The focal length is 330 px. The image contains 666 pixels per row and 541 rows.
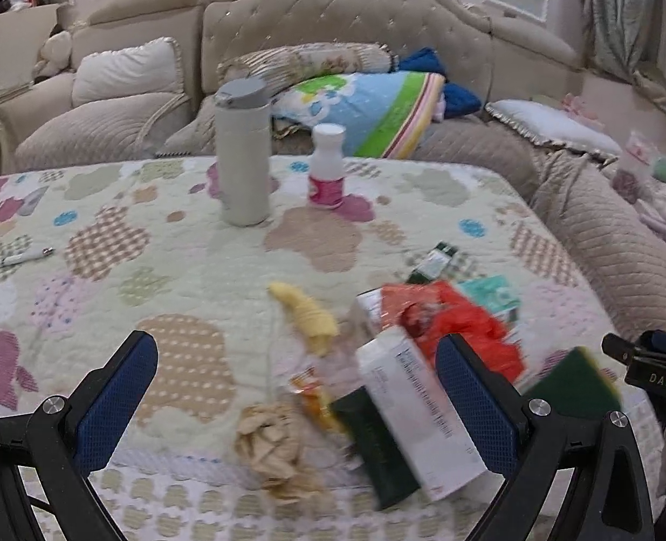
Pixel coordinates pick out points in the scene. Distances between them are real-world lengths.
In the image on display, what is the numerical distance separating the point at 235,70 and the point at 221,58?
0.63 metres

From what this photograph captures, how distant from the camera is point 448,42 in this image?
4.082 ft

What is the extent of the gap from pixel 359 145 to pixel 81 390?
1007 millimetres

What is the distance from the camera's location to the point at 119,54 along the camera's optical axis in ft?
3.82

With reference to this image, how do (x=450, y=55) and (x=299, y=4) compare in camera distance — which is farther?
(x=450, y=55)

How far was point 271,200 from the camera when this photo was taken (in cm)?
44.7

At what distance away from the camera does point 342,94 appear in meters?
0.93

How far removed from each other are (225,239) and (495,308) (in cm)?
30.8

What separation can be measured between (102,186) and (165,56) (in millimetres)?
1259

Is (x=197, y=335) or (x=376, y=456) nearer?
(x=376, y=456)

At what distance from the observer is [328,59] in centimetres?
95.9

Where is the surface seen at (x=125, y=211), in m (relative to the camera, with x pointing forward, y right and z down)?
(0.397, -0.291, -0.080)

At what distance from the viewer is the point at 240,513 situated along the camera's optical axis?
175mm

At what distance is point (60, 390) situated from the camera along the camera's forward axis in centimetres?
20.5

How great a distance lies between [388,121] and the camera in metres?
0.97

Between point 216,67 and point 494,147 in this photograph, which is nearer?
point 494,147

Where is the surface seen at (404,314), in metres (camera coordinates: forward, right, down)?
(0.250, 0.055, 0.034)
